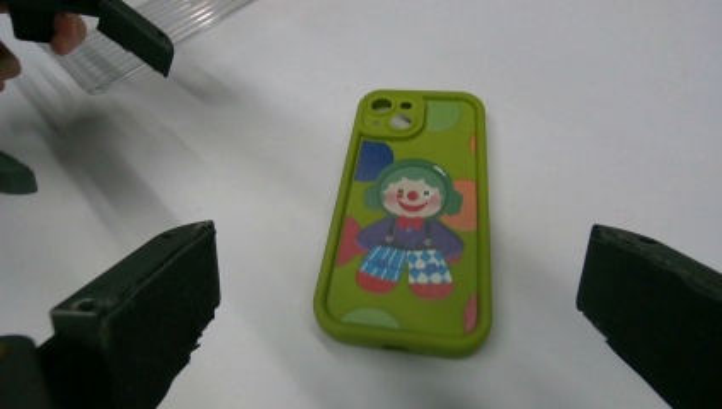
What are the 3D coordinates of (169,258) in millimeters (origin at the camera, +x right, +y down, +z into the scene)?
(-37, 10, 71)

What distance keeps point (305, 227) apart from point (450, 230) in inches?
2.95

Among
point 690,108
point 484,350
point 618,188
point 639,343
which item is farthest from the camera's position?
point 690,108

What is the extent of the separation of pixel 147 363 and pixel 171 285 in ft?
0.045

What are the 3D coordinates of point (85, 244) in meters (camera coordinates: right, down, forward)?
(-0.155, 0.023, 0.207)

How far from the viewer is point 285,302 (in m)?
0.175

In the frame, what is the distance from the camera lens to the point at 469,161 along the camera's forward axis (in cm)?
19.5

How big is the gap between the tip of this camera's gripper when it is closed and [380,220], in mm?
68

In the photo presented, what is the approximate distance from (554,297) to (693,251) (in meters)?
0.068

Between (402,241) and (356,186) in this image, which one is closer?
(402,241)

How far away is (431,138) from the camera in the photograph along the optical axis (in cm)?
20.6

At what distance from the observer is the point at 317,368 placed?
0.157m

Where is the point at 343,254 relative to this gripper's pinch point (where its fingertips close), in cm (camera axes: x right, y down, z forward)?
(-1.7, 1.7, 6.1)

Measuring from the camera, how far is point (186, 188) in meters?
0.222

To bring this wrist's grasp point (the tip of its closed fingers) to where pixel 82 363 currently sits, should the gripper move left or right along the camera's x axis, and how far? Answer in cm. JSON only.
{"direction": "left", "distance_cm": 5.0}

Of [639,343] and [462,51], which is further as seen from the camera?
[462,51]

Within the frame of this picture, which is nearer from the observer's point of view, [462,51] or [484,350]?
[484,350]

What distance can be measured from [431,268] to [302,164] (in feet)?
0.336

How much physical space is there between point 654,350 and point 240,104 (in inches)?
10.03

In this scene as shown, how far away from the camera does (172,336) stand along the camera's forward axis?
7.0cm

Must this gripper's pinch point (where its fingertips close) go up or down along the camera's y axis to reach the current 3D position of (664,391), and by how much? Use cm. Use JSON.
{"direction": "down", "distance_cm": 2.9}

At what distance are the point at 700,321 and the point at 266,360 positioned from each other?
148 millimetres

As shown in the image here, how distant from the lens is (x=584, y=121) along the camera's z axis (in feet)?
0.709

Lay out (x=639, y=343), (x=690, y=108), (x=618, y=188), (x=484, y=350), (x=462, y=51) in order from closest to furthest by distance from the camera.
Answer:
(x=639, y=343), (x=484, y=350), (x=618, y=188), (x=690, y=108), (x=462, y=51)

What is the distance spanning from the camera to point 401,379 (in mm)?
151

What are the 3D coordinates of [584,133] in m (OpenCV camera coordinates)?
(0.128, -0.040, 0.211)

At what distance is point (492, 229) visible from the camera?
0.602ft
